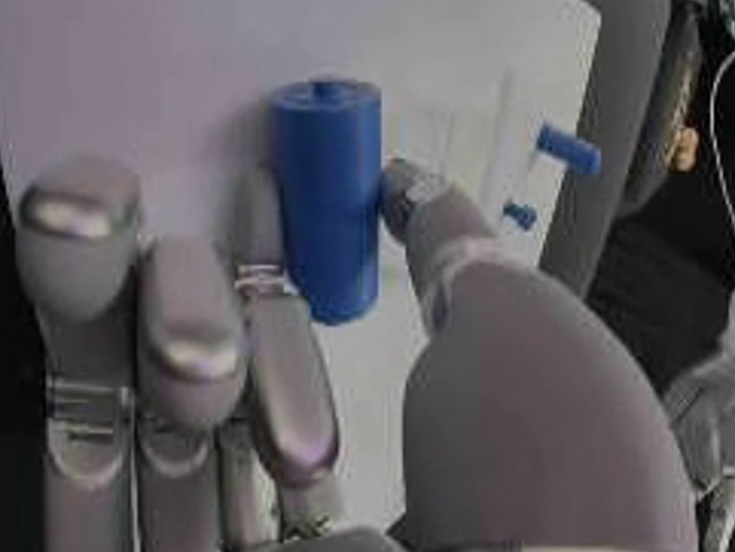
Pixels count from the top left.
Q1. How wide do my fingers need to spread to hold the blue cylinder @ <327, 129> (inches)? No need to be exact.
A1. It's about 1 in across.

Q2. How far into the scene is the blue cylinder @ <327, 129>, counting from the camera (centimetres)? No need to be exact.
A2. About 11 cm.

